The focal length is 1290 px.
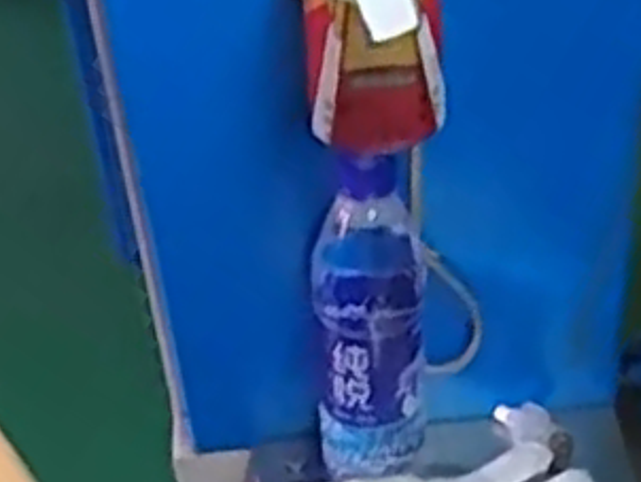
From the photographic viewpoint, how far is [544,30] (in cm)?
73.4

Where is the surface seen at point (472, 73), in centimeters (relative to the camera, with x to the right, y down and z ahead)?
(9.2, -10.1, 77.4)

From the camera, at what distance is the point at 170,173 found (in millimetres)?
759

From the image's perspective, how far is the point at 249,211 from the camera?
2.492 ft

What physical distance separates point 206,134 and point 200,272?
0.322 ft

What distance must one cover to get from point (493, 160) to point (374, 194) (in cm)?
14.4

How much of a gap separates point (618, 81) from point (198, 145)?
241 millimetres

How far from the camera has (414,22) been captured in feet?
1.840

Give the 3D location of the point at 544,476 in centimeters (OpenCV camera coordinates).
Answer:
(13.6, 14.3, 77.1)

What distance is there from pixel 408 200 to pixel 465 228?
119 millimetres

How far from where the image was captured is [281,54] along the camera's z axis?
680 millimetres

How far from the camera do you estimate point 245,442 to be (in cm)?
82.2

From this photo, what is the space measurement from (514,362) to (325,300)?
0.542 feet

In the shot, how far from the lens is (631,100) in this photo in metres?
0.719

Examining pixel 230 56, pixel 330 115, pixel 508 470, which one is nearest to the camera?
pixel 330 115

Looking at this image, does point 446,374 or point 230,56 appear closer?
point 230,56

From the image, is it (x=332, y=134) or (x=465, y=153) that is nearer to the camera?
(x=332, y=134)

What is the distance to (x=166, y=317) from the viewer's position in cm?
80.3

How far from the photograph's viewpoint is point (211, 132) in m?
0.734

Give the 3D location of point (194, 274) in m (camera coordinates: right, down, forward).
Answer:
(-0.077, 0.021, 0.794)

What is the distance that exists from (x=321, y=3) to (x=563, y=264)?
0.280 metres

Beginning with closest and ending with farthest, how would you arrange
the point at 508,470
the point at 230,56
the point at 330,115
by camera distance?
the point at 330,115 → the point at 230,56 → the point at 508,470
